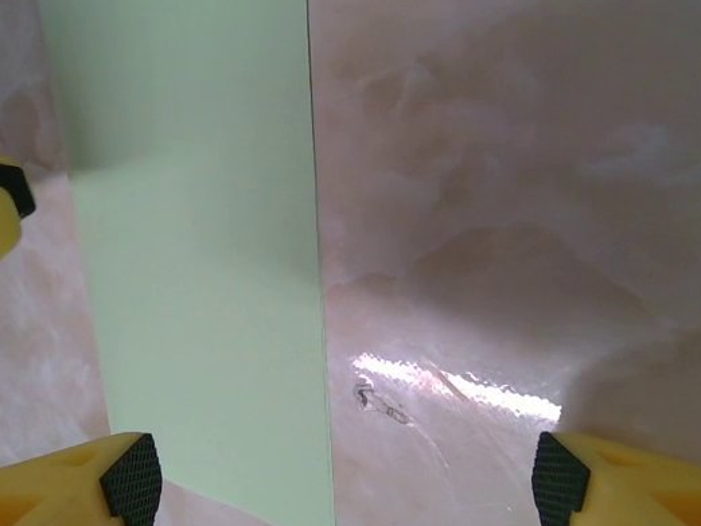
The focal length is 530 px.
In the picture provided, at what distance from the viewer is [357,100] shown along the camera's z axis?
0.350 ft

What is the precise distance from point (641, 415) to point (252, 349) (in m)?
0.09

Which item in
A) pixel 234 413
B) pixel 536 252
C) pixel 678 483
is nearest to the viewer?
pixel 678 483

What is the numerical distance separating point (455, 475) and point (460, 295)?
41 millimetres

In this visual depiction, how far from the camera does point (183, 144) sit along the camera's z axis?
0.455ft

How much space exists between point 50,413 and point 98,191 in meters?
0.12

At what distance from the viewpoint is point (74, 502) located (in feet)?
0.22

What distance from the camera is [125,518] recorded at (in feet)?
0.27

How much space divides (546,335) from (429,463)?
4.2 centimetres

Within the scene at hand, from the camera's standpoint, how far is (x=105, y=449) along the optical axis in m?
0.08

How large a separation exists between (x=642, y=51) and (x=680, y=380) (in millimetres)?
52

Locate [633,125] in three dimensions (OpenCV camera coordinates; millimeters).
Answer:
(43, -21, 81)

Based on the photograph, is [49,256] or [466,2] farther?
[49,256]

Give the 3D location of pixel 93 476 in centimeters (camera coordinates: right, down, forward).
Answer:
(-3.6, 3.0, 7.3)

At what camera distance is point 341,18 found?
0.10 metres

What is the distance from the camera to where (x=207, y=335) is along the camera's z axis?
0.15 meters

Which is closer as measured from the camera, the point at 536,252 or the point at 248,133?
the point at 536,252

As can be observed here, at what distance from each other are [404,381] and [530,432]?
0.091 feet

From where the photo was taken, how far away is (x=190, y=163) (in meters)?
0.14

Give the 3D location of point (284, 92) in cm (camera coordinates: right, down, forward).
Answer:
(-1.5, -3.8, 11.6)

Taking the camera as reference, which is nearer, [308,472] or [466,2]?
[466,2]

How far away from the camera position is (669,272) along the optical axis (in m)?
0.08

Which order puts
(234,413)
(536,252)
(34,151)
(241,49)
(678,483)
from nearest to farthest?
(678,483) → (536,252) → (241,49) → (234,413) → (34,151)
